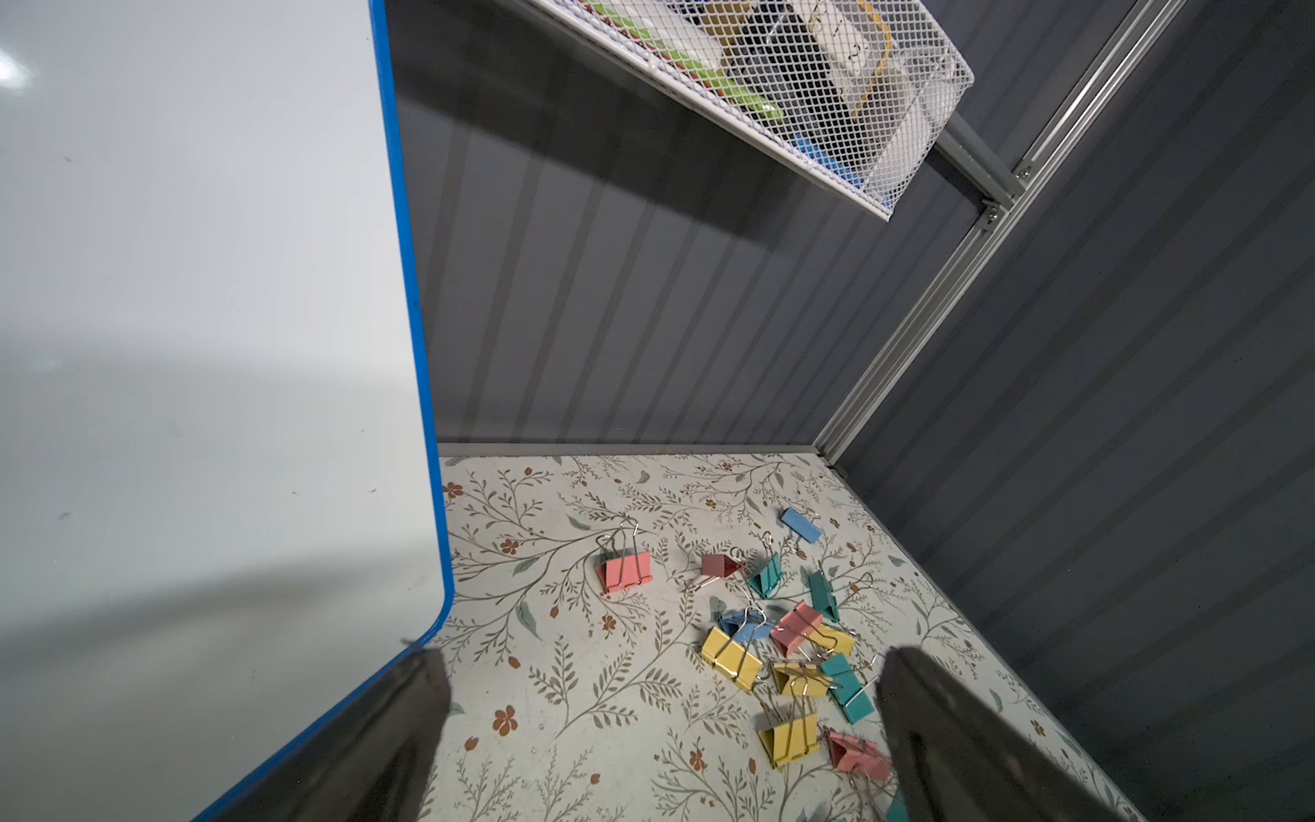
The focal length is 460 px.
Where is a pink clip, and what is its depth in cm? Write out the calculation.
Location: (796, 626)
Edges: (778, 645), (813, 609)
Size in the image = sqrt((813 - 778)**2 + (645 - 609)**2) = 50 px
Physical size ~ 5.0 cm
Distance from the camera = focal length * physical size / size in the image = 460 * 5.0 / 50 = 46.0 cm
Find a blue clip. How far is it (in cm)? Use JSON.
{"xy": [792, 518], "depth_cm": 60.3}
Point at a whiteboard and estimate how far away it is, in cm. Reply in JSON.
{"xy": [226, 563], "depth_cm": 15.8}
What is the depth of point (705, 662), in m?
0.405
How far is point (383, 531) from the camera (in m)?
0.207
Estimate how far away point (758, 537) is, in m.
0.566
